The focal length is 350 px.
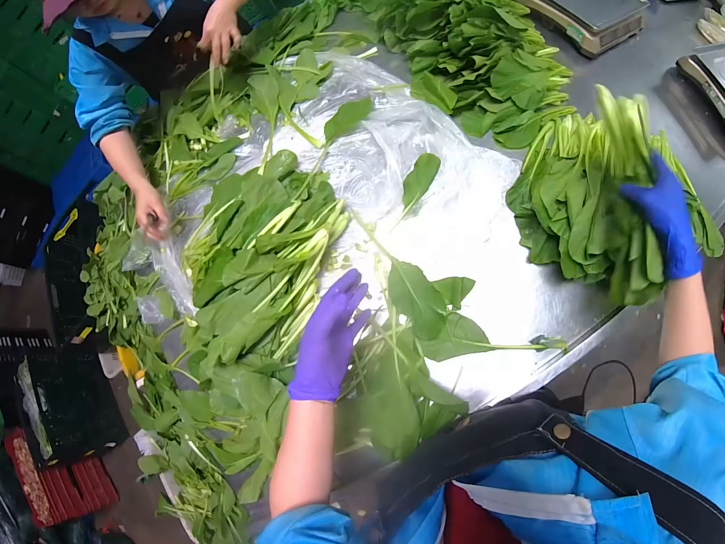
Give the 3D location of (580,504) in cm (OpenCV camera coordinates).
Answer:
(11.9, 12.6, 13.3)

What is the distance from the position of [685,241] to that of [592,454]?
0.259 m

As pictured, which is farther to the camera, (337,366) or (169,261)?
(169,261)

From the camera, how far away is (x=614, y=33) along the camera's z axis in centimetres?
51.5

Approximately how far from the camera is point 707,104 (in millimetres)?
454

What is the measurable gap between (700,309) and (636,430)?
21.7 cm

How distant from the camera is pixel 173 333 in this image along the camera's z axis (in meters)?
0.658

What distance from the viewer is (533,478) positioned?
7.64 inches

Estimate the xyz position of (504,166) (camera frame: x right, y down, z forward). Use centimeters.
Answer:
(25.7, -19.9, 58.9)

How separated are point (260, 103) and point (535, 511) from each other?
81.4cm

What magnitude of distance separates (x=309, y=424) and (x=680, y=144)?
0.894 metres

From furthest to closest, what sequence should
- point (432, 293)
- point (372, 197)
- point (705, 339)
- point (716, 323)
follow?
1. point (716, 323)
2. point (372, 197)
3. point (432, 293)
4. point (705, 339)

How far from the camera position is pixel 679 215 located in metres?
0.265

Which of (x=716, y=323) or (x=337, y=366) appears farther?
(x=716, y=323)

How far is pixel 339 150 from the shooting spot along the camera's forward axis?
2.160 feet

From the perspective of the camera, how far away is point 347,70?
677 millimetres

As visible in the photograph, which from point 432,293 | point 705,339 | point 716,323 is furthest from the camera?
point 716,323

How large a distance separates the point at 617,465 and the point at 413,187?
522 millimetres

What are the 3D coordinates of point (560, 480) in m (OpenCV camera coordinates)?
(0.137, 0.145, 0.185)

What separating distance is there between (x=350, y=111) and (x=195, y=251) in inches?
15.92

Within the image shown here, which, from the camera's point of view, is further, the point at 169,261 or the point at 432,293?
the point at 169,261

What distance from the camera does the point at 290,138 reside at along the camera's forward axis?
2.210 feet

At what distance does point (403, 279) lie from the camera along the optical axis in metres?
0.562
